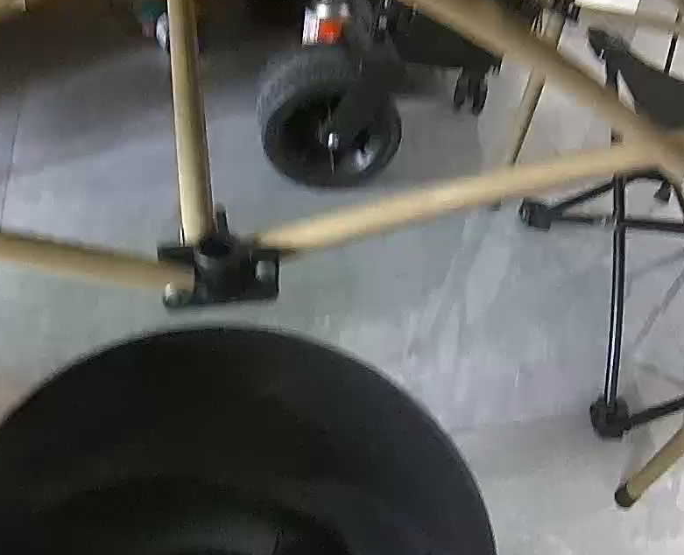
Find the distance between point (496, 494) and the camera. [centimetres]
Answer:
It's about 57.4 cm away.
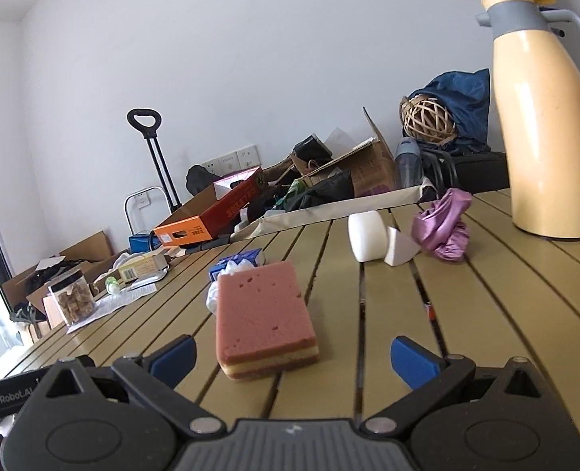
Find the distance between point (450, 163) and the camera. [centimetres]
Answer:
It's about 54.1 cm away.
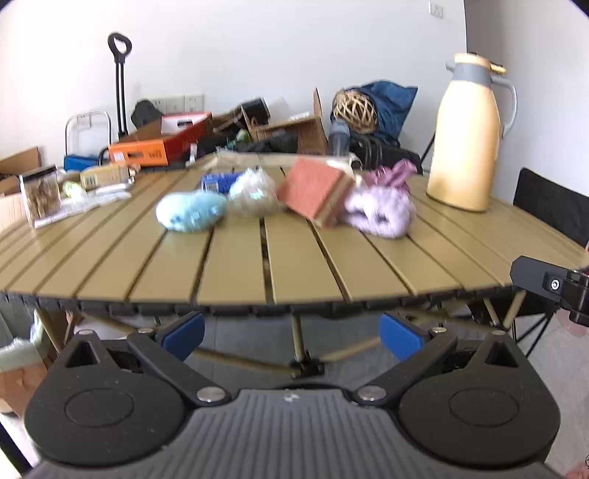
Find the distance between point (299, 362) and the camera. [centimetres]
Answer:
It's about 36.6 cm away.
